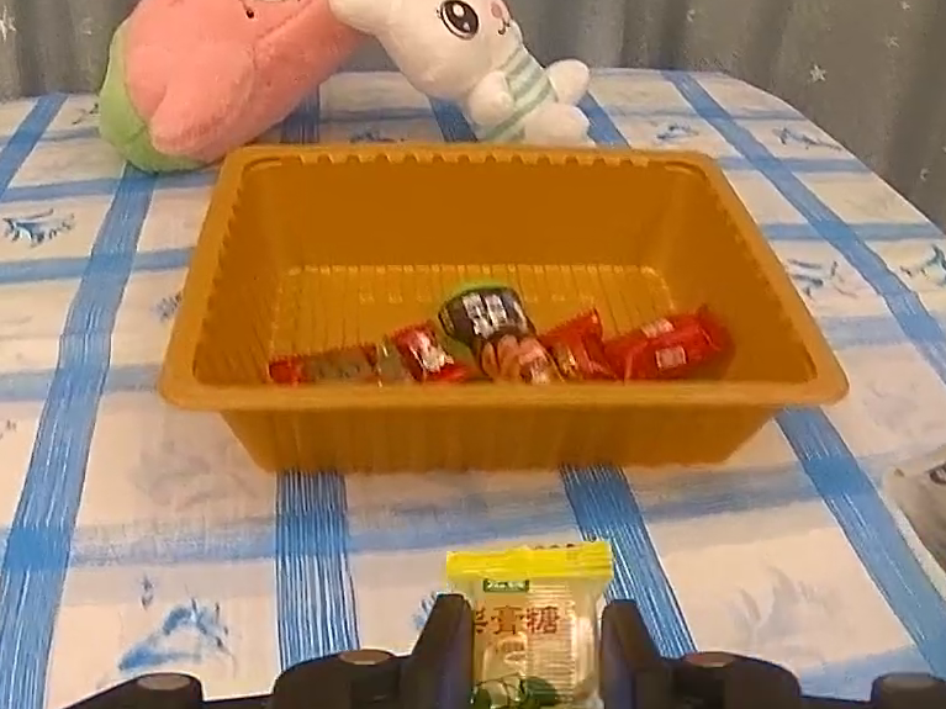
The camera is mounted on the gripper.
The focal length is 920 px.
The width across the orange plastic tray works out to 26.9 centimeters.
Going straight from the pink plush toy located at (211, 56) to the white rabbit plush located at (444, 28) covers 14.8 centimeters.
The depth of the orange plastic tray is 48.9 centimeters.
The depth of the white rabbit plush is 54.5 centimeters.
